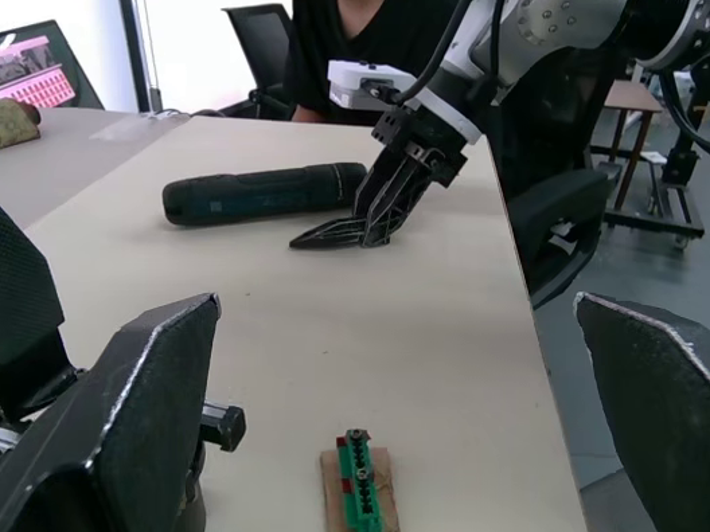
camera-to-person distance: 858 mm.
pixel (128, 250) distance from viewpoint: 398 mm.
